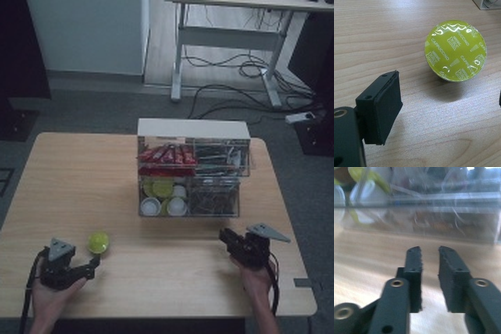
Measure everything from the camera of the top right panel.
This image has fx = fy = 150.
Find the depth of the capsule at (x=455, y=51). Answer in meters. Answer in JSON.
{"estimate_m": 0.12}

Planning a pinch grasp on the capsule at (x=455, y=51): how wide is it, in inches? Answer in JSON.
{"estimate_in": 2}

